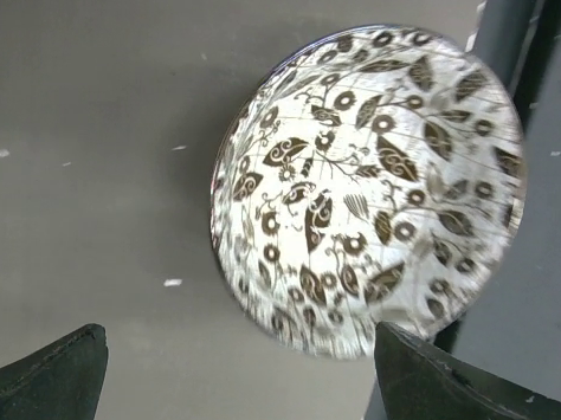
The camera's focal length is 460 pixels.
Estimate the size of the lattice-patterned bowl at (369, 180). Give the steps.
Actual span ≈ 11.4 cm
Edge pixels: (269, 331), (465, 53)
Apparent span = √((465 - 269)² + (331 - 53)²) = 340 px
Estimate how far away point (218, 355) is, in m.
0.236
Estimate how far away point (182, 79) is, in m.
0.188
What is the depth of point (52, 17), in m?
0.173
